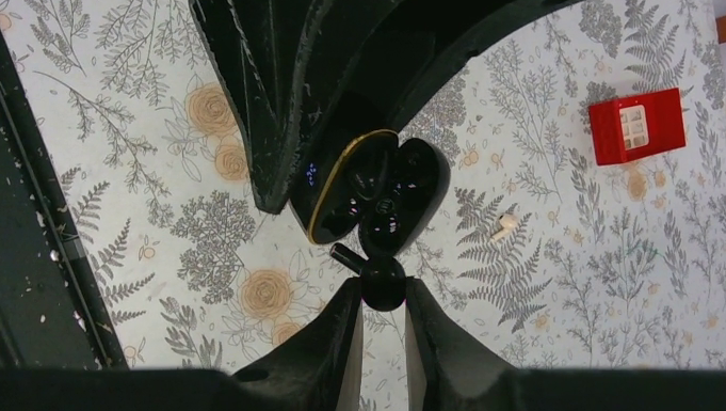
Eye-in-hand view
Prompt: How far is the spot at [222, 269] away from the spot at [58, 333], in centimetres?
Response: 11.5cm.

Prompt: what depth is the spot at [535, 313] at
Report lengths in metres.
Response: 0.453m.

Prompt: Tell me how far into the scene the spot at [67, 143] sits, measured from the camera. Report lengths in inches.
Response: 12.9in.

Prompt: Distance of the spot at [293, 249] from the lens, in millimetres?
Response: 376mm.

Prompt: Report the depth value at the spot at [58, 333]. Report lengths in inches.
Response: 12.7in.

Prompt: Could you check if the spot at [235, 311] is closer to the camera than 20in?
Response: Yes.

